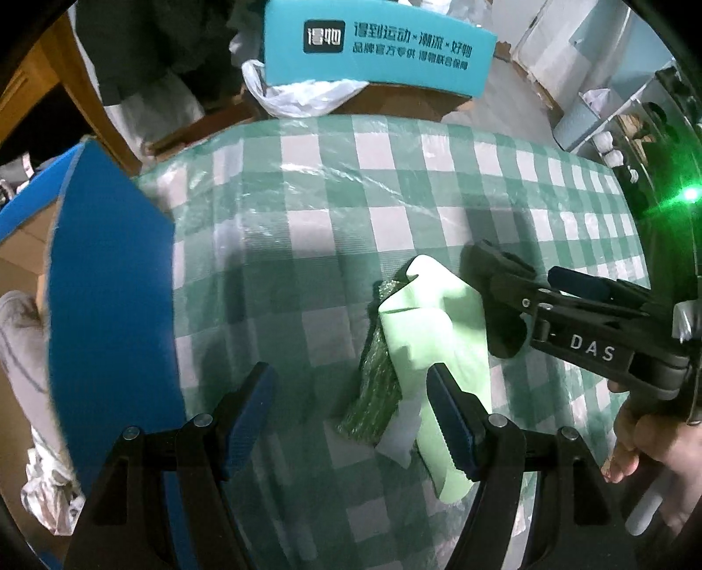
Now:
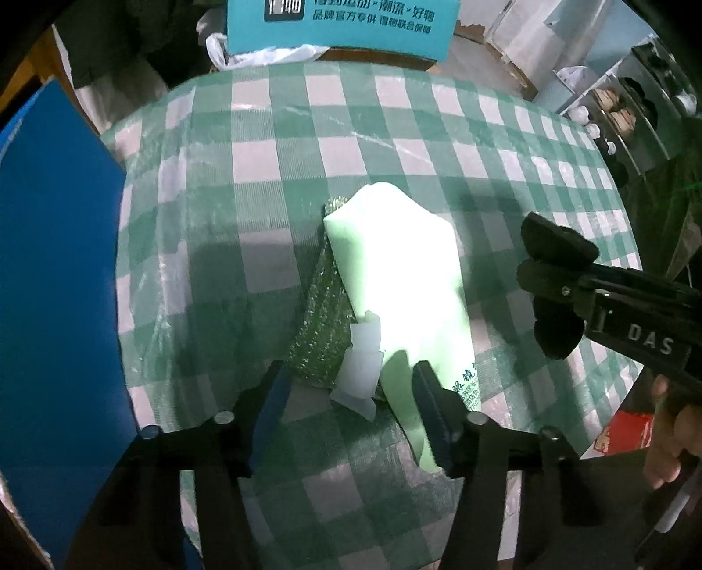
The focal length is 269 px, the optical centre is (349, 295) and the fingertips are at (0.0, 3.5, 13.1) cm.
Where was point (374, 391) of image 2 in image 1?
[411, 446]
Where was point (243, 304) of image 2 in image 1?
[307, 374]
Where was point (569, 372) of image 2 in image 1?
[572, 419]
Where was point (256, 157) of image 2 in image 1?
[312, 228]
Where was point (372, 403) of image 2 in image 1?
[409, 455]
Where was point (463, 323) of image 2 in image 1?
[485, 383]
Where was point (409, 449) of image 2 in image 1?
[432, 486]
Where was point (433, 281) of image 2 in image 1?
[465, 347]
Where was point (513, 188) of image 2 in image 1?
[542, 249]
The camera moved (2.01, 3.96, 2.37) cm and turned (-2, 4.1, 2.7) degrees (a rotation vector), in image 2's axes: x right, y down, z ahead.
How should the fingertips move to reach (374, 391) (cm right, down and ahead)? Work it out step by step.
In image 1: (411, 446)
Lens distortion: too large to triangulate
Estimated depth: about 12.6 cm
Right of the camera: about 1.3 cm
Down from the camera: about 4.7 cm
Offset = (right, down, depth) - fingertips = (1.3, 4.7, 12.6) - (0.0, 3.5, 13.1) = (1.3, 1.2, -0.5) cm
If I closed now, would that point be between the fingertips? maybe
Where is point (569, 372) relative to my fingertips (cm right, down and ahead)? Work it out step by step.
In image 1: (572, 419)
Lens distortion: too large to triangulate
Estimated depth: about 17.6 cm
Right of the camera: about 20.1 cm
Down from the camera: about 7.1 cm
Offset = (right, down, depth) - fingertips = (20.1, 7.1, 17.6) - (0.0, 3.5, 13.1) = (20.1, 3.6, 4.5) cm
If I closed now, would that point be between the fingertips? no
